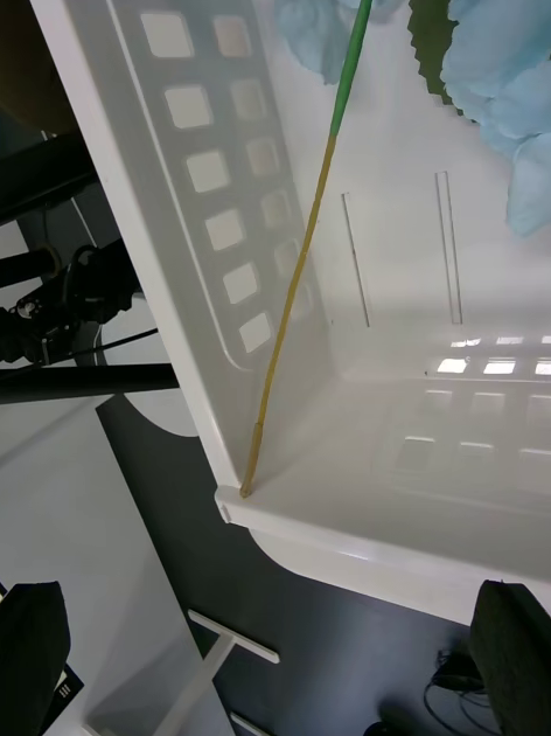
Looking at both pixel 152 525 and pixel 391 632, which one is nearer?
pixel 391 632

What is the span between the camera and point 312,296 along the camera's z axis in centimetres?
25.7

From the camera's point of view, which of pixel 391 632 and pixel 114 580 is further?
pixel 114 580

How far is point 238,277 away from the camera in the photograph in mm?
210

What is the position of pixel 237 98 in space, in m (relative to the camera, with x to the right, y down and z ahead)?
(-0.017, -0.120, 0.203)

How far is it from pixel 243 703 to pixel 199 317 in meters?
3.356

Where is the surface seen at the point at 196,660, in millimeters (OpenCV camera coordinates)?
(-464, 1725, 2662)

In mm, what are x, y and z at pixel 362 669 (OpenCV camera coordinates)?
(367, 1277, 1914)

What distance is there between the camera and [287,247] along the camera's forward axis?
23.7 cm

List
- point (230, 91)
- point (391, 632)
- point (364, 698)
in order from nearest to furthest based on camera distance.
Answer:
point (230, 91) → point (391, 632) → point (364, 698)

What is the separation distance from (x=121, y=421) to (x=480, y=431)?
1.930m

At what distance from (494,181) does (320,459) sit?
14.8 cm

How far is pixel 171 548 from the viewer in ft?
7.567

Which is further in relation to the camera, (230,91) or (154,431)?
(154,431)

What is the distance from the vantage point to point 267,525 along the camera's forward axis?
8.23 inches

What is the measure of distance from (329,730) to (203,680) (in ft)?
2.338

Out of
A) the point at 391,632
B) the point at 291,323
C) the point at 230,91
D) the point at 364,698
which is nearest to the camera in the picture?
the point at 230,91

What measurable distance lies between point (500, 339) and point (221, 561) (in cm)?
210.9

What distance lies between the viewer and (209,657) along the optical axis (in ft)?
7.692

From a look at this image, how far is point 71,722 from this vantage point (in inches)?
75.85

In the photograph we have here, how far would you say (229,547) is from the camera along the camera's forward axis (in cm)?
200.3

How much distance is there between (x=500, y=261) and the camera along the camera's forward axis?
209 millimetres

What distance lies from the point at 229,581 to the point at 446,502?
7.214ft
